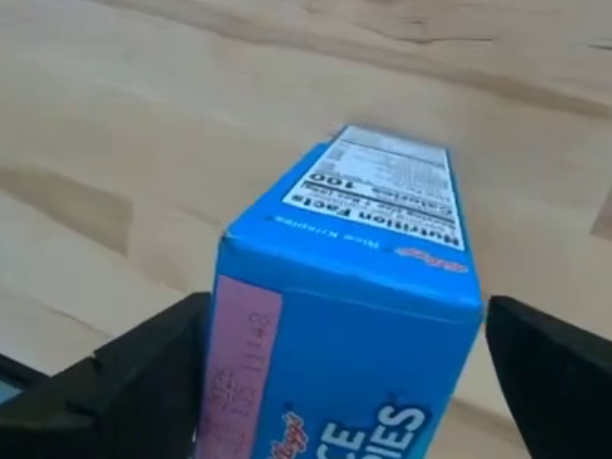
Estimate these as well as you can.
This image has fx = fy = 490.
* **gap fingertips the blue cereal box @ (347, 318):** 3 cm.
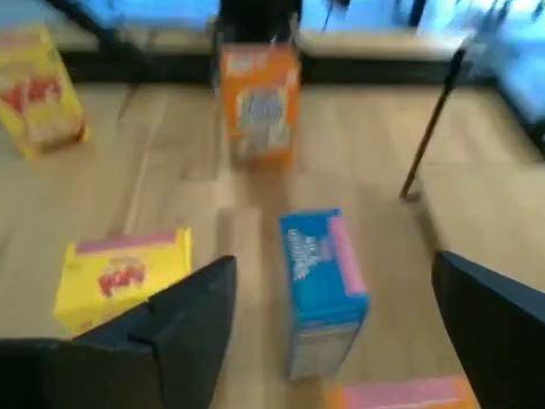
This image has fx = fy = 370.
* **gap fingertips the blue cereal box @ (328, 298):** 10 cm.
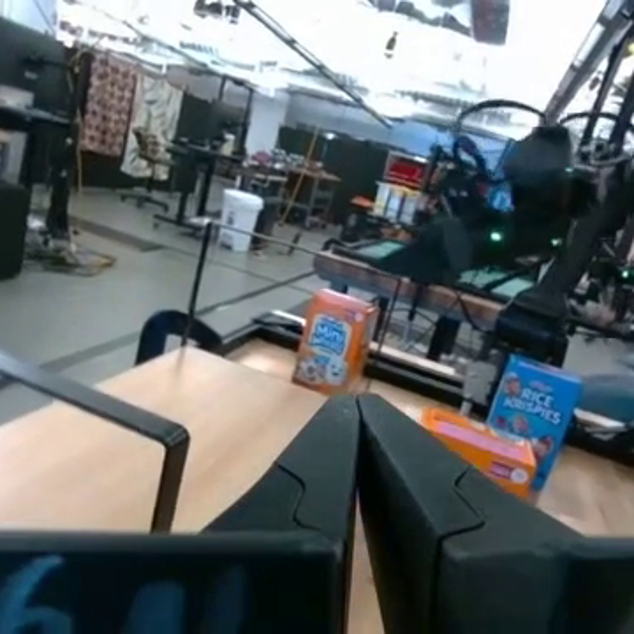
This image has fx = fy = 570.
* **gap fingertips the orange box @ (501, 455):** 27 cm.
